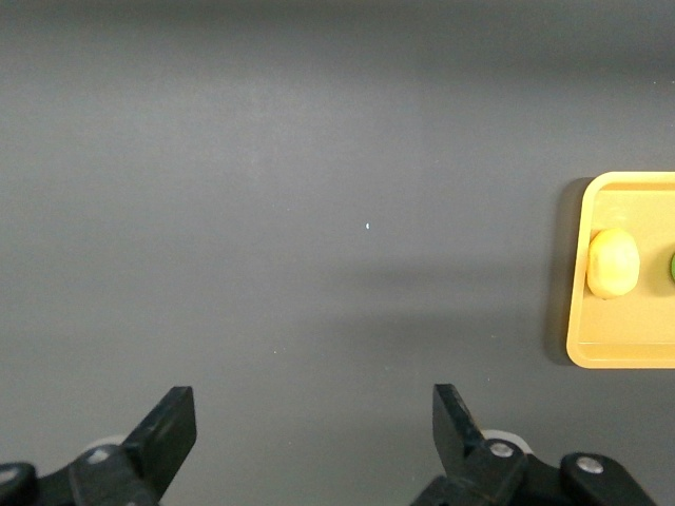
I want to know how far point 114,316 is from the camera. A rough figure will do. Answer: roughly 57 centimeters
What is the depth value of the potato at 612,263? A rough figure will do. Answer: roughly 50 centimeters
For the log: distance between the potato at 612,263 and the tray at 591,348? A rough figure will do. Answer: roughly 14 centimeters
depth from camera for the tray at 591,348
A rough figure will do. Answer: roughly 57 centimeters
